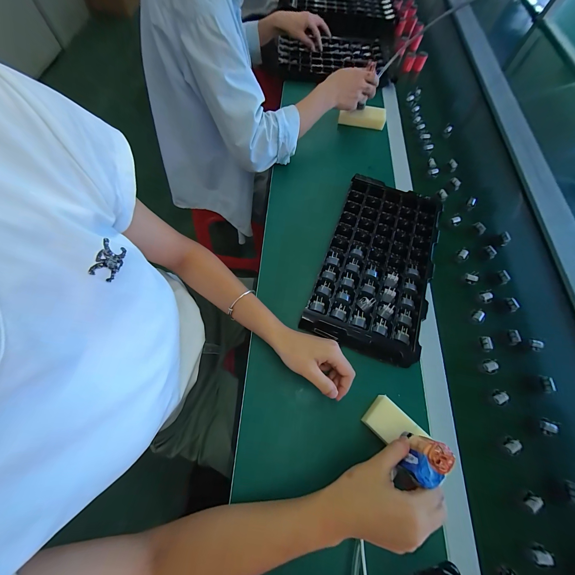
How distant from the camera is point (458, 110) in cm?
134.8

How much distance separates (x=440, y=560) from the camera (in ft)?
1.050

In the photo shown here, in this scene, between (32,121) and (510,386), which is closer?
(32,121)

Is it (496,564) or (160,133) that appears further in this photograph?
(160,133)

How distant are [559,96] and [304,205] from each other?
1.293m

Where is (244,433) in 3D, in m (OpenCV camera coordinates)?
(-0.064, 0.220, 0.364)

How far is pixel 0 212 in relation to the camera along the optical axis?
0.142 meters

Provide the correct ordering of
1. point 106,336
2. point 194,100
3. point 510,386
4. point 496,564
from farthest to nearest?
point 194,100 > point 510,386 > point 496,564 > point 106,336

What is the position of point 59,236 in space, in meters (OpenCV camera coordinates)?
(-0.158, -0.035, 0.167)

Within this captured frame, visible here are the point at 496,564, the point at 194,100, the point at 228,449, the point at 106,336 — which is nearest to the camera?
the point at 106,336

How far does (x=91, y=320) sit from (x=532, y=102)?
6.121 ft

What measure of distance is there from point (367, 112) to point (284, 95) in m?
0.302

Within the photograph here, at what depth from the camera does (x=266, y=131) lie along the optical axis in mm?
493

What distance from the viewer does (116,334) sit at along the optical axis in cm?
22.6

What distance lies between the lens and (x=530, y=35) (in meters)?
1.005

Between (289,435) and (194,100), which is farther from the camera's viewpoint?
(194,100)

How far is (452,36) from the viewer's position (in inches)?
41.01

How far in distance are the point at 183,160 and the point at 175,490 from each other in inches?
33.98

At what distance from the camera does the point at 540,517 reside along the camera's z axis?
34.3cm

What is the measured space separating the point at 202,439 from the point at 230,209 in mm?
630

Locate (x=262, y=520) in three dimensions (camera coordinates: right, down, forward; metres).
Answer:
(-0.030, 0.276, 0.287)

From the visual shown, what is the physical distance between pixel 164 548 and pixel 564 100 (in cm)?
191.3

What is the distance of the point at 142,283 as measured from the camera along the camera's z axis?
0.800ft
